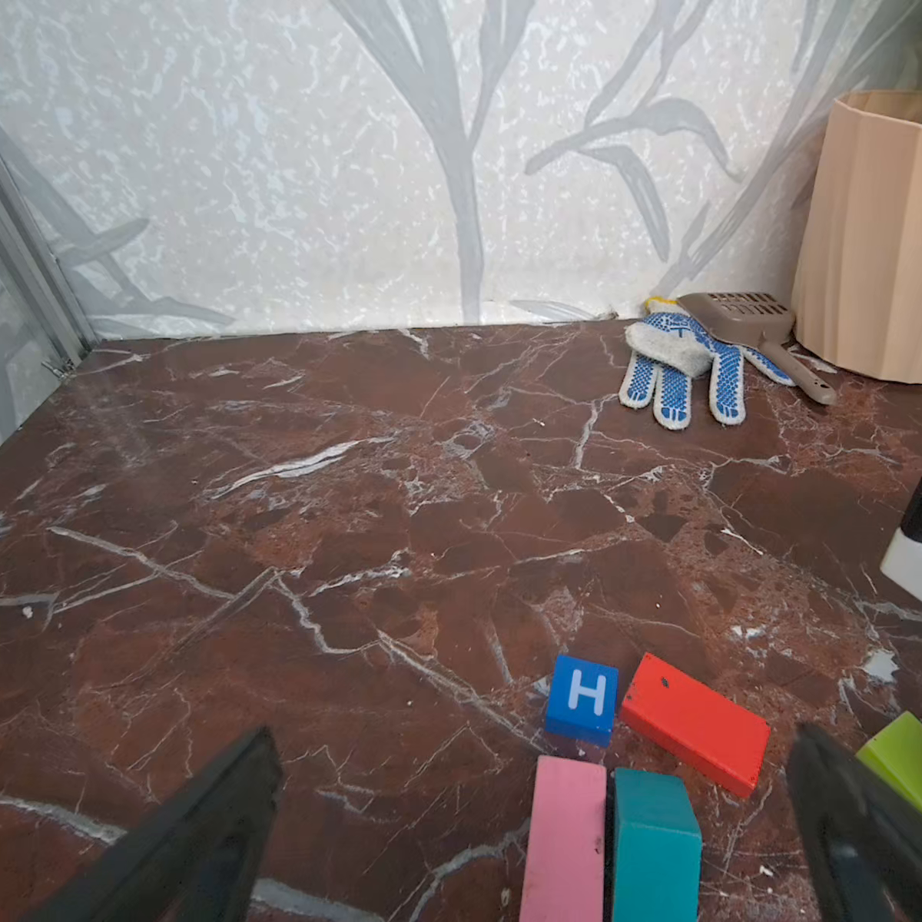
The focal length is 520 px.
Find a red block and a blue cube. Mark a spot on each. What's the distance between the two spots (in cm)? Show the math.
Red block: pixel (714, 734), depth ≈ 22.7 cm
Blue cube: pixel (581, 696), depth ≈ 23.7 cm
Gap across the image ≈ 5.8 cm
Depth gap = 23.7 - 22.7 = 1.0 cm
Straight-line distance = √(gap across the image² + depth gap²) = √(5.8² + 1.0²) = 5.9 cm
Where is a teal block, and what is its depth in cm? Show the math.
Pixel: (658, 834)
Opposite edges: (614, 845), (701, 846)
Size in pixels = √((701 - 614)² + (846 - 845)²) = 87 px
Actual size ≈ 3.1 cm
Depth = focal length × actual size / size in pixels = 520 × 3.1 / 87 = 18.5 cm
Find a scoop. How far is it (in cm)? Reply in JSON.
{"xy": [744, 318], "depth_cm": 48.7}
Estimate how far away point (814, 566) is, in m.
0.31
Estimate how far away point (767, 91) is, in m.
0.47
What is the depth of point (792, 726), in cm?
24.4
